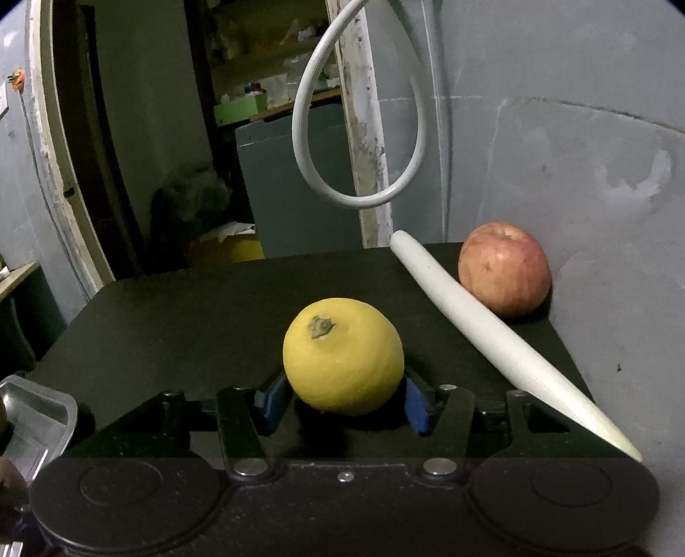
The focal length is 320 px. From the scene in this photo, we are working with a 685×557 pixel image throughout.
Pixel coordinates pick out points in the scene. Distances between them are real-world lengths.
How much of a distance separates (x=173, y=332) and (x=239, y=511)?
9.26 inches

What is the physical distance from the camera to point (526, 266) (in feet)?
0.578

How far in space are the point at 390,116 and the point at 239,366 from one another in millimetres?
439

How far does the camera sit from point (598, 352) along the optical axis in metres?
0.133

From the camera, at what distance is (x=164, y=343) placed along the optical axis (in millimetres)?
231

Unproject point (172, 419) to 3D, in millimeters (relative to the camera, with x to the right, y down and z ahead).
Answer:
(-46, 37, 72)

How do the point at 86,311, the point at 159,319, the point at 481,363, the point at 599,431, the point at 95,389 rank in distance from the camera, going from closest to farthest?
the point at 599,431, the point at 481,363, the point at 95,389, the point at 159,319, the point at 86,311

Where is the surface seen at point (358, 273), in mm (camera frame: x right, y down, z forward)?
(13, -4, 273)

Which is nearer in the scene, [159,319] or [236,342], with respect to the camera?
[236,342]

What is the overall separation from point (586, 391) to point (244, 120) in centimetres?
186.0

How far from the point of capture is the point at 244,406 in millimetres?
84

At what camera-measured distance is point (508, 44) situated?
0.174 meters

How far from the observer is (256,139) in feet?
2.791

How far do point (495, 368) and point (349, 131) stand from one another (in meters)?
0.474

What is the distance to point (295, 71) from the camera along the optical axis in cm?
150.6

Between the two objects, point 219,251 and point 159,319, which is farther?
point 219,251

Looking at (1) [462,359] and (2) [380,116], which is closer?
(1) [462,359]

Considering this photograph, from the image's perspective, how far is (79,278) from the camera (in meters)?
0.668

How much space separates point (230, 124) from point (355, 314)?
5.995 ft

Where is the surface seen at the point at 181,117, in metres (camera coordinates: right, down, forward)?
(-0.923, -0.935, 1.526)

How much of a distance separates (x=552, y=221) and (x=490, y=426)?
0.523 feet

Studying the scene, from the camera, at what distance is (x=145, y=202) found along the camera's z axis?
169.7cm

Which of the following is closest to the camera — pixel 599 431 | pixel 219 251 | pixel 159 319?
pixel 599 431
